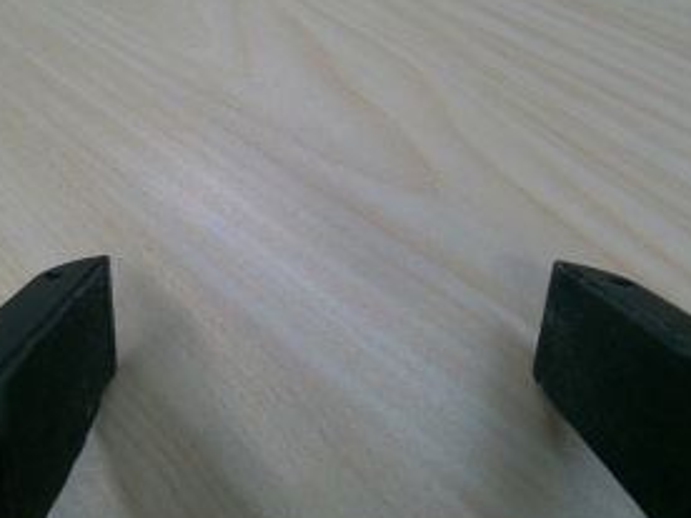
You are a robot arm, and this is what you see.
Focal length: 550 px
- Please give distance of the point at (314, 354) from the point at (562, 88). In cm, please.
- 9.7 centimeters
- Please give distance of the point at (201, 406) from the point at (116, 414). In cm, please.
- 1.6 centimeters
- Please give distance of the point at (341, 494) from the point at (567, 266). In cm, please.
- 5.3 centimeters
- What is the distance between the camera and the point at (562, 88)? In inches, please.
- 5.8 inches
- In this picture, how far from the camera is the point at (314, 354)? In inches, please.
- 4.2 inches
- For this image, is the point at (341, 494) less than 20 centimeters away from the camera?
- Yep
